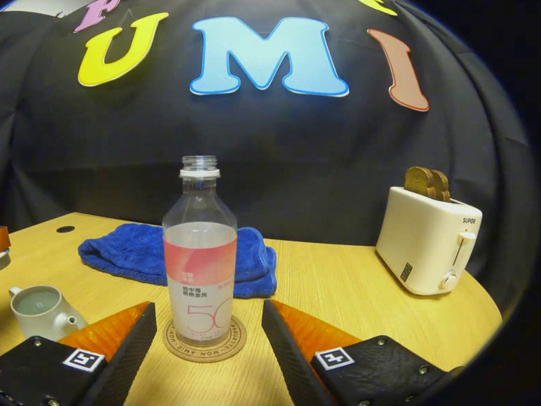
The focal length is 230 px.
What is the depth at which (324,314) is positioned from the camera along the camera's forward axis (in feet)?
0.809

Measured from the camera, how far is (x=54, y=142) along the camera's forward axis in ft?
1.640

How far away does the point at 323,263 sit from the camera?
400 mm

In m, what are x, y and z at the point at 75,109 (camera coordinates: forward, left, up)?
(0.463, 0.621, 0.390)

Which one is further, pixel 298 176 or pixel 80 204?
pixel 80 204

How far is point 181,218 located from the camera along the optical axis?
135mm

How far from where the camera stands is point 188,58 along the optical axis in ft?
1.439

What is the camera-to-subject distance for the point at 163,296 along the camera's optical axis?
0.243m

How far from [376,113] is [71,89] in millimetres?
961

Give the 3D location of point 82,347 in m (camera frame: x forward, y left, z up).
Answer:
(0.051, 0.079, -0.077)

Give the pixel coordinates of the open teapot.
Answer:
(42,311)

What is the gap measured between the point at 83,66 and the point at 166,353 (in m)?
0.951

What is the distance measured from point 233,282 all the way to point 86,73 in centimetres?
86.0

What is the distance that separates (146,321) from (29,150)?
3.694 feet

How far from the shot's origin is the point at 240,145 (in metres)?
0.480

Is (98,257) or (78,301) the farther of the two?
(98,257)

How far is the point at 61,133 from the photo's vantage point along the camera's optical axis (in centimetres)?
49.0

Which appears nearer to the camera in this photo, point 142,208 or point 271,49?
point 271,49

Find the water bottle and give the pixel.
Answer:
(201, 261)
